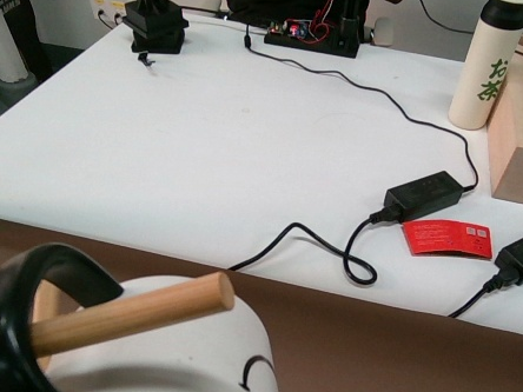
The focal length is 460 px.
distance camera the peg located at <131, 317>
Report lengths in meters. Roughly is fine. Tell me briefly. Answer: The camera is separated from the peg located at <131, 317> by 0.11m.
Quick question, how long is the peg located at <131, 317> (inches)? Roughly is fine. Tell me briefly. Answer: The physical length of the peg located at <131, 317> comes to roughly 2in.
